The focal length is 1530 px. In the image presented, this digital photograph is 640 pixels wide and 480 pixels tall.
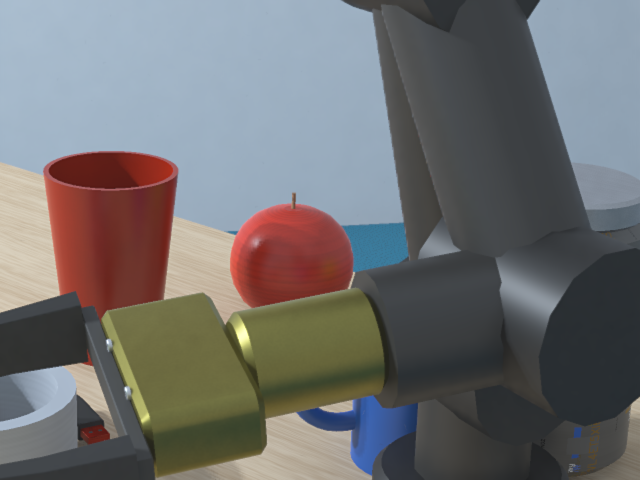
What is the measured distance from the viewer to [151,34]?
3.504m

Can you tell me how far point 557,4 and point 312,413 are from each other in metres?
3.079

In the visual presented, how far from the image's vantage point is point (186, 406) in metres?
0.525

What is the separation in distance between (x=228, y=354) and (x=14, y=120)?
3.030m

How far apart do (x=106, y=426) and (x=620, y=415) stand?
27.1cm

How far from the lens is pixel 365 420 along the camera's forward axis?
0.775 meters

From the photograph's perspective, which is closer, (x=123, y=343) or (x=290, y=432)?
(x=123, y=343)

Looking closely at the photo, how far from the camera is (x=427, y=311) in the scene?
56.2 cm

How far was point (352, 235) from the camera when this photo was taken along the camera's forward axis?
12.196 ft

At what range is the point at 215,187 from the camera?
3.668 meters

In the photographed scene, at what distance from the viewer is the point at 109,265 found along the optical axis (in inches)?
33.98

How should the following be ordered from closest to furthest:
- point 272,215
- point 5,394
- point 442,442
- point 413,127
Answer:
point 413,127 < point 442,442 < point 5,394 < point 272,215

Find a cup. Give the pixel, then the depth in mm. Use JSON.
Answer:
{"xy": [111, 226], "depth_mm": 853}

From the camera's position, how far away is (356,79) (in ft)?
12.024

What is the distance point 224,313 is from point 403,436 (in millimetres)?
256

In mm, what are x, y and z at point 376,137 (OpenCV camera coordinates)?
(138, -250, 3728)

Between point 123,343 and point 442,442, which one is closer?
point 123,343

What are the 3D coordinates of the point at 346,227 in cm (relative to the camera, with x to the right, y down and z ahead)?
(6.5, -3.1, 377.2)
